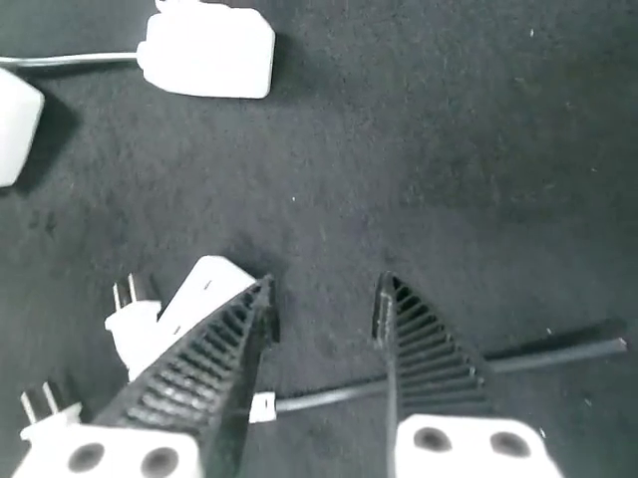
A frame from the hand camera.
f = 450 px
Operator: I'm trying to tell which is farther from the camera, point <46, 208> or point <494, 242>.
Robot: I'd go with point <46, 208>.
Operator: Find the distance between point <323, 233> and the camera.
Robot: About 18.3 cm from the camera.
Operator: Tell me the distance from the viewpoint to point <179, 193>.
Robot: Somewhere near 19.7 cm.
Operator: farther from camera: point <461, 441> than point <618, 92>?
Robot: no
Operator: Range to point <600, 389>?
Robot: It's roughly 16.1 cm from the lens.
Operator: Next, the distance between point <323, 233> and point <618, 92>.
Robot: My estimate is 11.7 cm.
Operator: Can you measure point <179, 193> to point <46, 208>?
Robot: 6.9 cm
